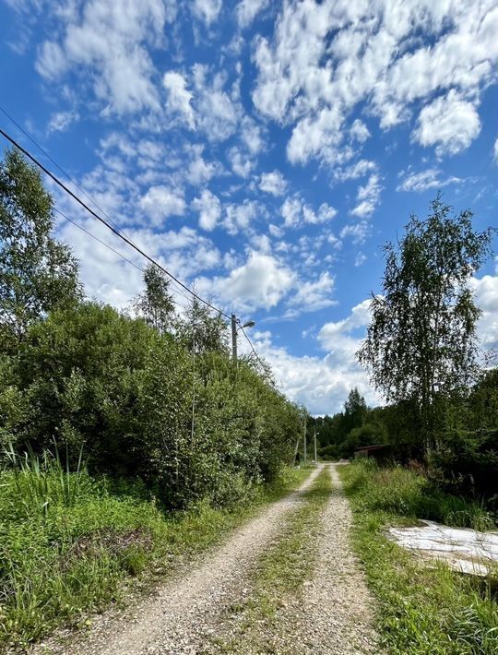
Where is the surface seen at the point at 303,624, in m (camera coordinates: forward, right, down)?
(3.72, 0.57, 3.10)

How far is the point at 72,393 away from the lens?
9.64m

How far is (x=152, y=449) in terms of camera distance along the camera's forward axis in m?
8.48

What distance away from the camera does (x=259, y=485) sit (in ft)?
47.3

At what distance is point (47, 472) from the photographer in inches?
287

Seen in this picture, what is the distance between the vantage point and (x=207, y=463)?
895 centimetres

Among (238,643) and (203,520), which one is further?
(203,520)

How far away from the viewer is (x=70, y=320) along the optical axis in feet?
37.2

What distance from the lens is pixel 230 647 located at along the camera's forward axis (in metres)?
3.37

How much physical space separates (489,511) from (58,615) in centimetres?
889

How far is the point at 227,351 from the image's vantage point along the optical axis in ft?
63.1

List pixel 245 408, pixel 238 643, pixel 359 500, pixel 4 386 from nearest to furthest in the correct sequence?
1. pixel 238 643
2. pixel 4 386
3. pixel 359 500
4. pixel 245 408

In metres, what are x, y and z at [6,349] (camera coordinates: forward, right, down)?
(11.19, -7.60, 0.68)

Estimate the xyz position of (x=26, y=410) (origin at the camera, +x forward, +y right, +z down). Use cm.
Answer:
(938, -587, 220)

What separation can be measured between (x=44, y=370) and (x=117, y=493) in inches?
185

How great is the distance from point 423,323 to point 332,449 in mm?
63347

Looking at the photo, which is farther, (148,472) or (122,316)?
(122,316)

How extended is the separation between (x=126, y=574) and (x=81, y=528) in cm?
99

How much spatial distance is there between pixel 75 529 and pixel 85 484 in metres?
2.04

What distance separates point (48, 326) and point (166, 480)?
602cm

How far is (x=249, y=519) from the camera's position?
9.41 meters

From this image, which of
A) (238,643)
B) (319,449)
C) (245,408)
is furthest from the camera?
(319,449)

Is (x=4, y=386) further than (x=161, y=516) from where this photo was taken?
Yes
